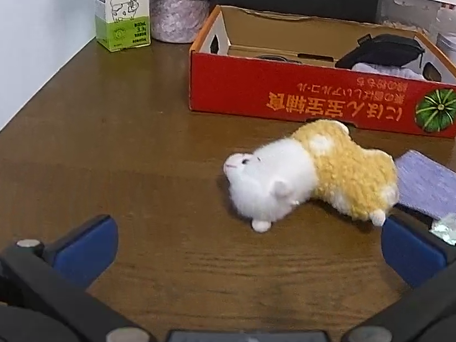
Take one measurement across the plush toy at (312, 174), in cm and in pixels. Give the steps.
True size ≈ 13.2 cm
Opposite edges: (227, 179), (396, 171)
Apparent size = sqrt((396 - 227)^2 + (179 - 171)^2) = 169 px
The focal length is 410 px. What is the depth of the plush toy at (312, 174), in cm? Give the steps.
Distance = focal length * true size / apparent size = 410 * 13.2 / 169 = 32.0 cm
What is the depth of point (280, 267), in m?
0.28
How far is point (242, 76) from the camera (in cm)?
44.0
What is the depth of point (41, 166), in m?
0.35
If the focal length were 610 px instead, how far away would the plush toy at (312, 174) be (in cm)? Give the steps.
Distance = focal length * true size / apparent size = 610 * 13.2 / 169 = 47.6 cm
